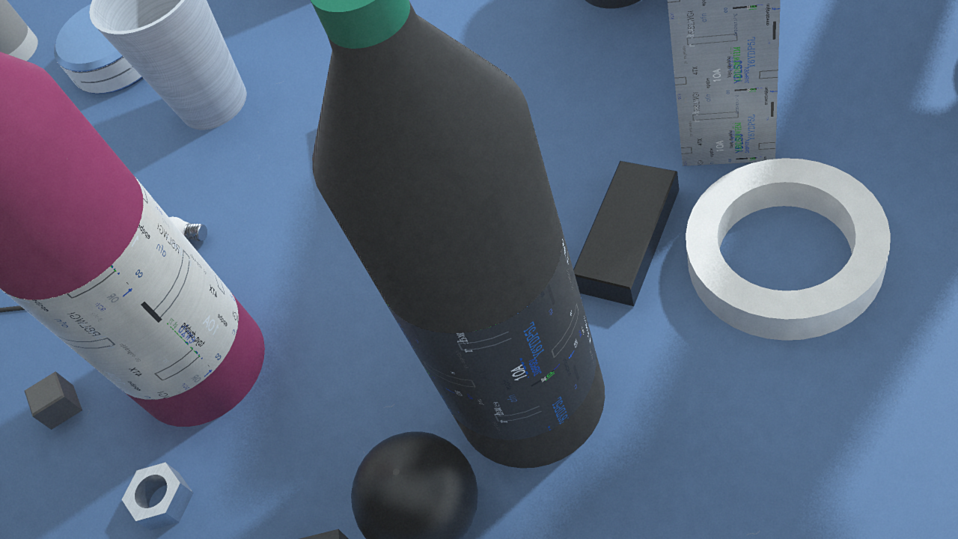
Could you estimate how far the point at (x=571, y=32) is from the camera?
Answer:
About 722mm.
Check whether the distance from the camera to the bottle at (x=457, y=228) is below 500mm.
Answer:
Yes.
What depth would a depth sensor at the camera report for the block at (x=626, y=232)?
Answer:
About 587mm.
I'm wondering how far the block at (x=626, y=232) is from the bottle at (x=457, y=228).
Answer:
About 250mm.
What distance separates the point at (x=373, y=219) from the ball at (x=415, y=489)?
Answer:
About 178mm.
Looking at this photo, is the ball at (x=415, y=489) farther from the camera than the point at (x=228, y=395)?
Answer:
No.
